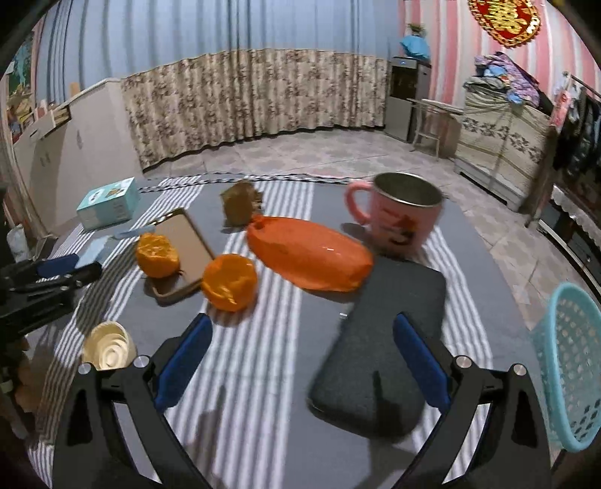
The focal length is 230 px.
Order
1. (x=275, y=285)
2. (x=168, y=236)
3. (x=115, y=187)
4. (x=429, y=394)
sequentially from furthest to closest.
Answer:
1. (x=115, y=187)
2. (x=168, y=236)
3. (x=275, y=285)
4. (x=429, y=394)

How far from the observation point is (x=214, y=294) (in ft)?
0.543

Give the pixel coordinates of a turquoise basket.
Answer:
[571, 372]

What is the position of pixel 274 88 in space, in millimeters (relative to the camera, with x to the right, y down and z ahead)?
(-269, -1548, 1879)

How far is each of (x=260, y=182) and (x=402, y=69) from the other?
2667 millimetres

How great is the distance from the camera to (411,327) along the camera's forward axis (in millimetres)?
90

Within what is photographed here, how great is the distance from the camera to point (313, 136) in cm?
220.5

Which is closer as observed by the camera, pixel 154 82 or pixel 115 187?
pixel 115 187

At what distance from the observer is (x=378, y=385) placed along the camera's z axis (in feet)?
0.416

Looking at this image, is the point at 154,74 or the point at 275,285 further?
the point at 154,74

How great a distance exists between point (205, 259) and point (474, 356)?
0.911ft

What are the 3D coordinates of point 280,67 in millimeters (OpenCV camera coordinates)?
(-211, -1731, 1748)

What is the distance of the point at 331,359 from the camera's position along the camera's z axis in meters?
0.144

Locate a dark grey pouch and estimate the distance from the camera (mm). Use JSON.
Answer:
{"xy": [379, 350], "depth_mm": 146}

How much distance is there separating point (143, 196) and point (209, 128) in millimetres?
1913

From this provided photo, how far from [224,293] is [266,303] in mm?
42

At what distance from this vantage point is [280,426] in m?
0.119

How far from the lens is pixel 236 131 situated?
1.998 metres

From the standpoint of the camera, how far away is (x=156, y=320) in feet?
0.574
